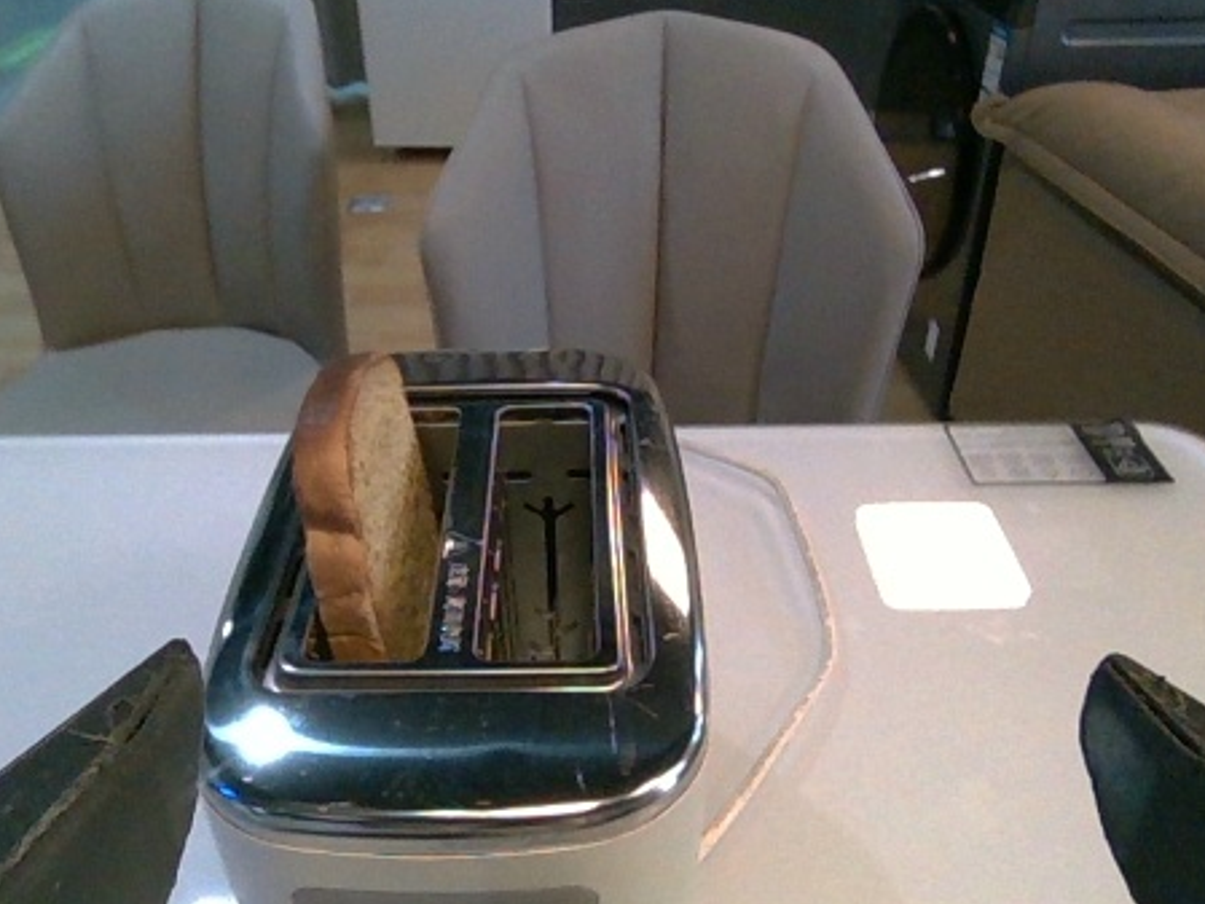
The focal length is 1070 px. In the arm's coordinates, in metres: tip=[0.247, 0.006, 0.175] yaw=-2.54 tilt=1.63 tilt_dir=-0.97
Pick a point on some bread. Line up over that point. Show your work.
Bread: pixel (358, 476)
Spot straight below the gripper: below the image
Gap right in the image ~ -0.075 m
Gap up in the image ~ 0.226 m
Image right, in the arm's axes = (cos(yaw), sin(yaw)) = (cos(-2.54), sin(-2.54)) = (-0.824, -0.566)
Image up, in the arm's axes = (-sin(yaw), cos(yaw)) = (0.566, -0.824)
Move = gap right * image right + gap up * image up = -0.075 * (-0.824, -0.566) + 0.226 * (0.566, -0.824) = (0.190, -0.144) m
New position = tip + move = (0.247, 0.006) + (0.190, -0.144) = (0.437, -0.138) m
Distance to move = sqrt(0.190**2 + (-0.144)**2) = 0.238 m
Lined up before the move (within 0.02 m)? 0.238 >= 0.02, so no
